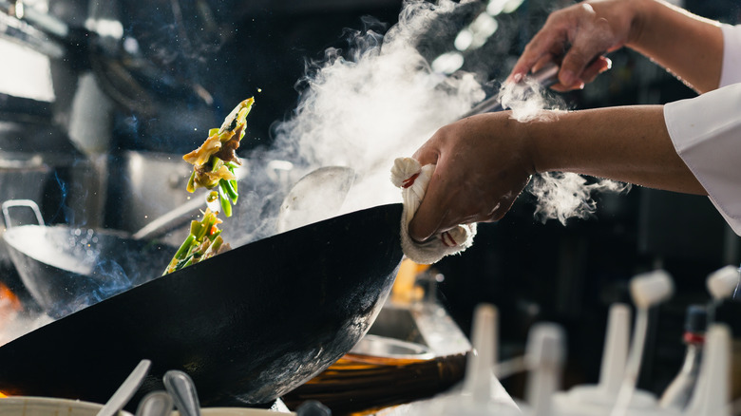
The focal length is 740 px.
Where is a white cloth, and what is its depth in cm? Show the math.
Location: (411, 202)
Edge pixels: (398, 158), (443, 256)
Span in pixels = √((443 - 398)² + (256 - 158)²) = 108 px
True span ≈ 9.8 cm
Depth = focal length × true span / span in pixels = 740 × 9.8 / 108 = 67.1 cm
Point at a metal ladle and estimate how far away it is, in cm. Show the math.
Location: (340, 179)
Edge pixels: (277, 218), (557, 68)
Span in pixels = √((557 - 277)² + (218 - 68)²) = 318 px
True span ≈ 34.1 cm
Depth = focal length × true span / span in pixels = 740 × 34.1 / 318 = 79.4 cm
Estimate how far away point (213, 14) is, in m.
1.011
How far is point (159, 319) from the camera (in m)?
0.556
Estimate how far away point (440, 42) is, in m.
1.083
